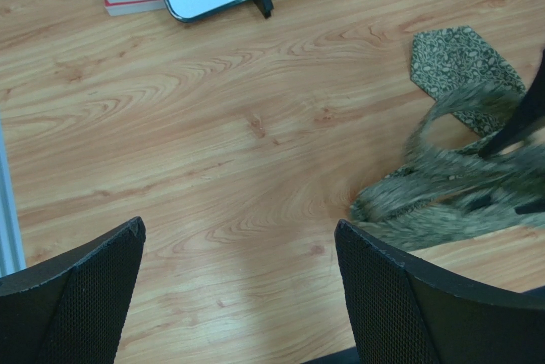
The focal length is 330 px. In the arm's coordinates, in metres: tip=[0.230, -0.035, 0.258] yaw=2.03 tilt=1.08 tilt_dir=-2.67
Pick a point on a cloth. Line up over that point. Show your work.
Cloth: pixel (463, 210)
Where the gripper would land: (244, 242)
Error right in the picture ≈ 0.201 m
Error up in the picture ≈ 0.027 m
Picture right, in the arm's axes = (cos(yaw), sin(yaw)) = (cos(2.03), sin(2.03)) = (-0.443, 0.896)
Picture up, in the arm's axes = (-sin(yaw), cos(yaw)) = (-0.896, -0.443)
Move = error right × picture right + error up × picture up = 0.201 × (-0.443, 0.896) + 0.027 × (-0.896, -0.443) = (-0.113, 0.168) m
Goal = tip + move = (0.230, -0.035) + (-0.113, 0.168) = (0.117, 0.133) m
Distance to move = √((-0.113)² + 0.168²) = 0.202 m
Lined up before the move (within 0.02 m)? 0.202 ≥ 0.02, so no
